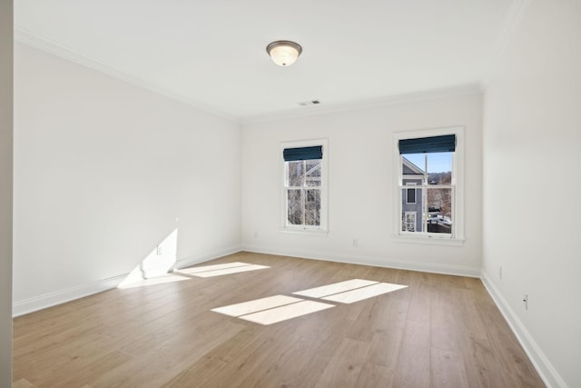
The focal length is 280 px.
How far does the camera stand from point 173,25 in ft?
8.66

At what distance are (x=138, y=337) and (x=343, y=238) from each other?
136 inches

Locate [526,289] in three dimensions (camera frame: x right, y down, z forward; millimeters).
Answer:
(1862, 750, 2240)

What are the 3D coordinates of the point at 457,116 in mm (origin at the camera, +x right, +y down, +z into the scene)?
(2492, -1148, 4234)

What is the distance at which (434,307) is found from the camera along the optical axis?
3.04 m

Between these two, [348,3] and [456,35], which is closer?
[348,3]

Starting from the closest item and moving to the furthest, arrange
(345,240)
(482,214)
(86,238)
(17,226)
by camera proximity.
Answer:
(17,226) → (86,238) → (482,214) → (345,240)

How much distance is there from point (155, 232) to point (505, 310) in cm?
435

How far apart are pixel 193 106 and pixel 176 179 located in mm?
1295

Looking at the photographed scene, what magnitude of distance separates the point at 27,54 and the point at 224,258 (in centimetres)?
384

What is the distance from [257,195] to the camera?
5.86 metres

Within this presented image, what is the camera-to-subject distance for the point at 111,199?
11.8 ft

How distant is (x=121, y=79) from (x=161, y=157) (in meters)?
1.13

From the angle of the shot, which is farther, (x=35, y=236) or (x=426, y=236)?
(x=426, y=236)

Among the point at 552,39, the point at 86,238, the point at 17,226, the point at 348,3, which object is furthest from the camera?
the point at 86,238

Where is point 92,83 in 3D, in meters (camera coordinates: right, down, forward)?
(-2.36, -1.32, 3.39)

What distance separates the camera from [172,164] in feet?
14.6

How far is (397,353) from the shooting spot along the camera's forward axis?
2.18 meters

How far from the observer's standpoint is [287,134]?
5527 millimetres

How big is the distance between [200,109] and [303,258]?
128 inches

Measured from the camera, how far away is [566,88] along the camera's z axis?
166cm

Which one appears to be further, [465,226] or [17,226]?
[465,226]

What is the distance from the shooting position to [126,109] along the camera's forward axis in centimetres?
378
